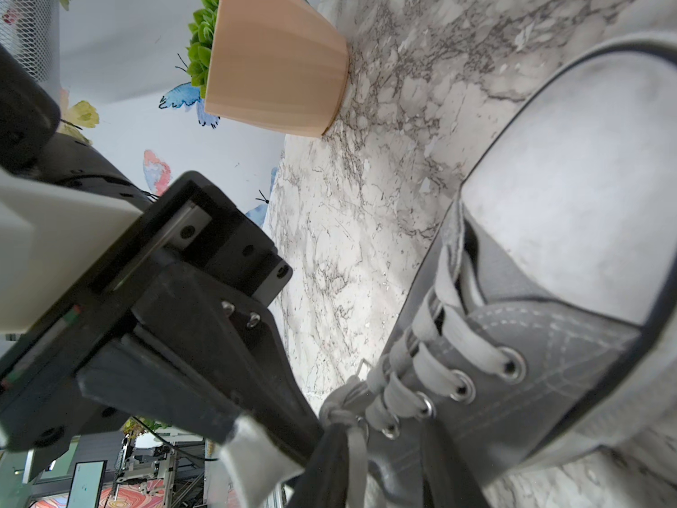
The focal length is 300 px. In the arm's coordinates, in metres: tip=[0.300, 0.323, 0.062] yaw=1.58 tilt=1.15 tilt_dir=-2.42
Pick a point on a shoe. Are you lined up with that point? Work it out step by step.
Shoe: pixel (598, 267)
Going straight down, the gripper lands at: (401, 438)
Offset right in the image ≈ 0.062 m
Offset up in the image ≈ 0.040 m
Image right, in the arm's axes = (cos(yaw), sin(yaw)) = (cos(1.58), sin(1.58)) = (-0.009, 1.000)
Image up, in the arm's axes = (-sin(yaw), cos(yaw)) = (-1.000, -0.009)
Move = offset right × image right + offset up × image up = 0.062 × (-0.009, 1.000) + 0.040 × (-1.000, -0.009) = (-0.041, 0.062) m
Goal = tip + move = (0.300, 0.323) + (-0.041, 0.062) = (0.259, 0.385) m
Distance to move = √((-0.041)² + 0.062²) = 0.074 m
Lined up (within 0.02 m)? 0.074 ≥ 0.02, so no
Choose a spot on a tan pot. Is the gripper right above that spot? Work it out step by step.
Tan pot: pixel (276, 81)
Going straight down, the gripper lands at: (401, 438)
Offset right in the image ≈ -0.154 m
Offset up in the image ≈ 0.261 m
Image right, in the arm's axes = (cos(yaw), sin(yaw)) = (cos(1.58), sin(1.58)) = (-0.009, 1.000)
Image up, in the arm's axes = (-sin(yaw), cos(yaw)) = (-1.000, -0.009)
Move = offset right × image right + offset up × image up = -0.154 × (-0.009, 1.000) + 0.261 × (-1.000, -0.009) = (-0.260, -0.156) m
Goal = tip + move = (0.300, 0.323) + (-0.260, -0.156) = (0.040, 0.167) m
Distance to move = √((-0.260)² + (-0.156)²) = 0.303 m
Lined up (within 0.02 m)? 0.303 ≥ 0.02, so no
